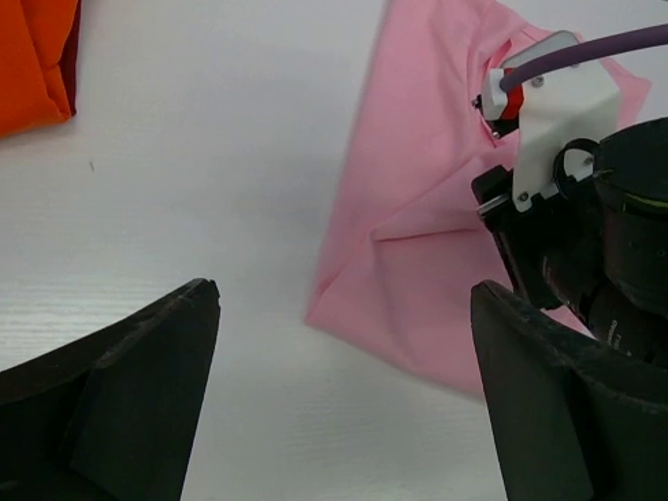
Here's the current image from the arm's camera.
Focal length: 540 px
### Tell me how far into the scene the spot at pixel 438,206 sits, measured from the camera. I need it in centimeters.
42.1 cm.

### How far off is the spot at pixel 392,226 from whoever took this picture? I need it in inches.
Its depth is about 15.9 in.

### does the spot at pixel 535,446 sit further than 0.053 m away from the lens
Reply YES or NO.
YES

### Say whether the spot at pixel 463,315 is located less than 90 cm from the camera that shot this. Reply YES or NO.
YES

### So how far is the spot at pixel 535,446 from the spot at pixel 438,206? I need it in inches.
Somewhere around 13.3 in.

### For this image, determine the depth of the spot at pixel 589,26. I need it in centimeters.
Depth: 51.6 cm.

